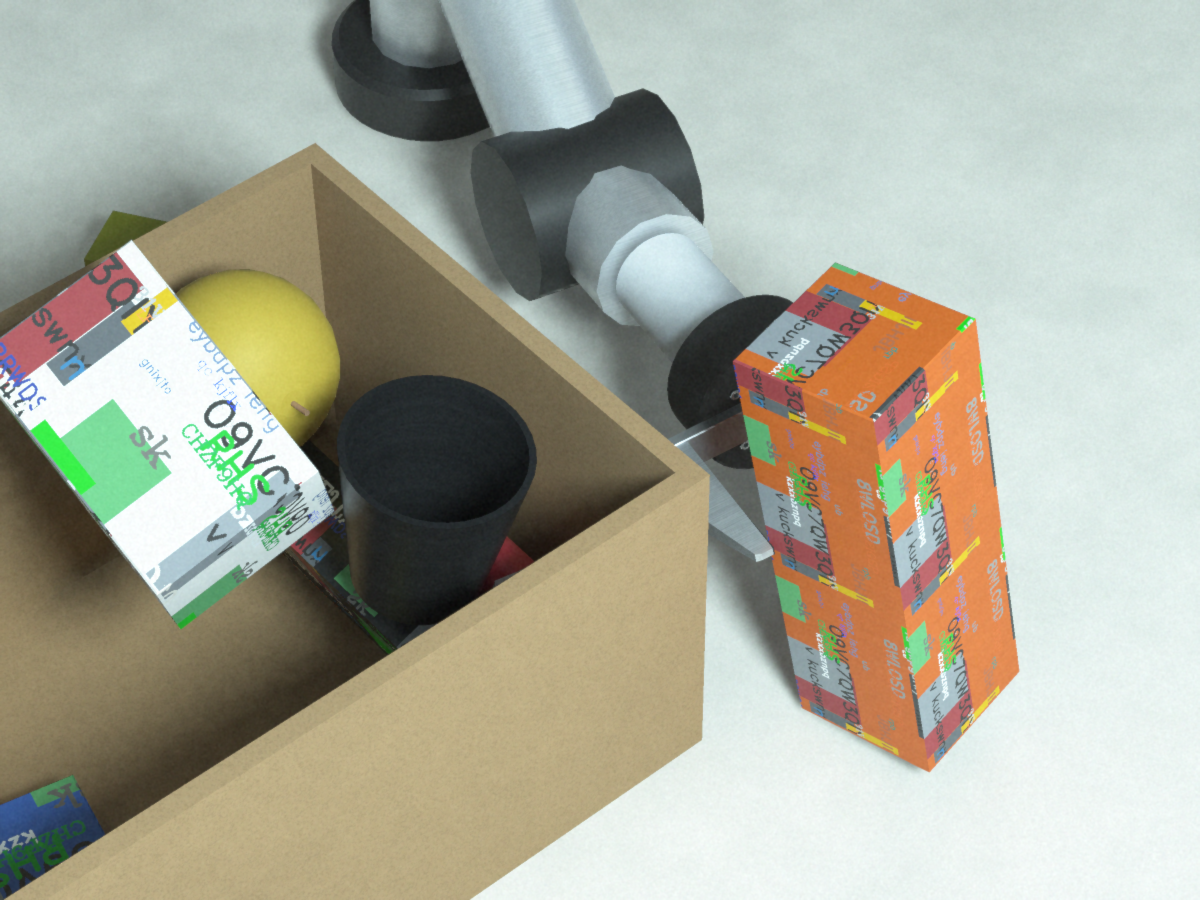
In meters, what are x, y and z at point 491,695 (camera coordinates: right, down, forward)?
(-0.042, 0.096, 1.220)

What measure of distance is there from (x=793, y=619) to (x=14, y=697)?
13.56 inches

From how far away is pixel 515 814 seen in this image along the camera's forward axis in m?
1.286

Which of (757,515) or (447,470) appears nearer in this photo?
(447,470)

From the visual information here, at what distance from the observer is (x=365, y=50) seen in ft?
5.325

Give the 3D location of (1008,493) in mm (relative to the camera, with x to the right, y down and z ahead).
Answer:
(190, 20, 1456)

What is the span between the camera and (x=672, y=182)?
1454 millimetres

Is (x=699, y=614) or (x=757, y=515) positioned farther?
(x=757, y=515)

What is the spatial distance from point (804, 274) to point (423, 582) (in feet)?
1.257

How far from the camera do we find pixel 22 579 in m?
1.393

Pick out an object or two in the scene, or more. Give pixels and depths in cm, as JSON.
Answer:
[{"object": "cup", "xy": [431, 477], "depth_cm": 129.1}]

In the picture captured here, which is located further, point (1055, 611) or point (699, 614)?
point (1055, 611)

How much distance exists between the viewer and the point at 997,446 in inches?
58.12

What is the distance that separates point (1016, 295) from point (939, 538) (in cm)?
31.6

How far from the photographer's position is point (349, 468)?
1222 millimetres

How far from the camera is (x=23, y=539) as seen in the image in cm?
137.7

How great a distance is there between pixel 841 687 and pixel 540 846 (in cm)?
14.4

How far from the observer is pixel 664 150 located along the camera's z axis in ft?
4.767
